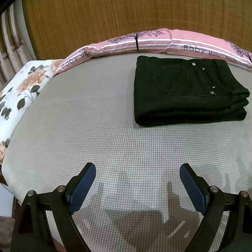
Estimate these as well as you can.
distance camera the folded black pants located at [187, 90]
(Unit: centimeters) Roughly 21.1 cm.
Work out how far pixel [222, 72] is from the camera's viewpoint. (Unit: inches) 8.0 in, roughly.
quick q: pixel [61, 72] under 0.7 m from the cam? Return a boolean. True
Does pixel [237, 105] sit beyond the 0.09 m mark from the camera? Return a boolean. True
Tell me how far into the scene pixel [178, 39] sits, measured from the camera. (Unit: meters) It's 0.346 m away.
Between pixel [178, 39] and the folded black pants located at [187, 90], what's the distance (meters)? They're about 0.314 m apart.
